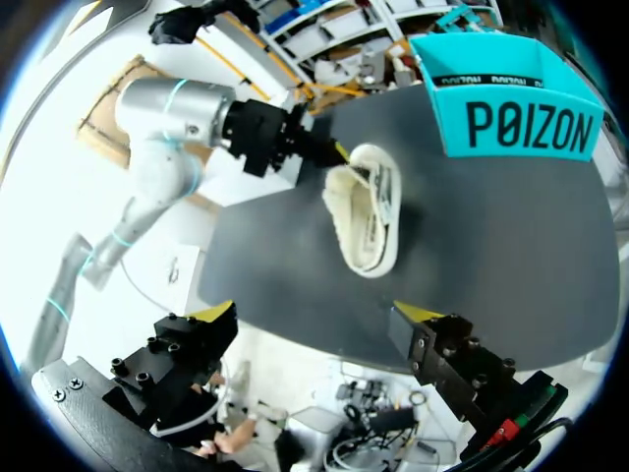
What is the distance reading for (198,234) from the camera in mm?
1445

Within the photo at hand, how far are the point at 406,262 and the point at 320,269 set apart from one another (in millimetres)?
164

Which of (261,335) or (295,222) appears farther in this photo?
(261,335)

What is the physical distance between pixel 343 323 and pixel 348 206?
195 millimetres

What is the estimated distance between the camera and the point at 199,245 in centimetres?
144.7

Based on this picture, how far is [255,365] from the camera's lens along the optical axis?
1.273 m

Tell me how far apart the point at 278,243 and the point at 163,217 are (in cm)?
125.0

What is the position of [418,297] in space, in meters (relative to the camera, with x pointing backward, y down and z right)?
(-0.276, 0.096, 0.155)

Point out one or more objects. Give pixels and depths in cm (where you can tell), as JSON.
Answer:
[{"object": "shoebox", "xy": [511, 108]}, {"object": "shoe", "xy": [366, 222], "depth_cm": 34.2}]

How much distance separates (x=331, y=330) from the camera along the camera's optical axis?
13.18 inches

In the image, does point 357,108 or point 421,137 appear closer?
point 421,137

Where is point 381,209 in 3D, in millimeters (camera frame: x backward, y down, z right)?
(-302, -35, 101)

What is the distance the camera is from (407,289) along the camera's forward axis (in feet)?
0.954

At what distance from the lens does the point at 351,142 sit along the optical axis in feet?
1.602

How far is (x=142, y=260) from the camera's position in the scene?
1088mm

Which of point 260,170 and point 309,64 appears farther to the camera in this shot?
point 309,64

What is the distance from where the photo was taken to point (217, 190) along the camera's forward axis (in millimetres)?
619

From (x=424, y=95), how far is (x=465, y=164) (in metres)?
0.261
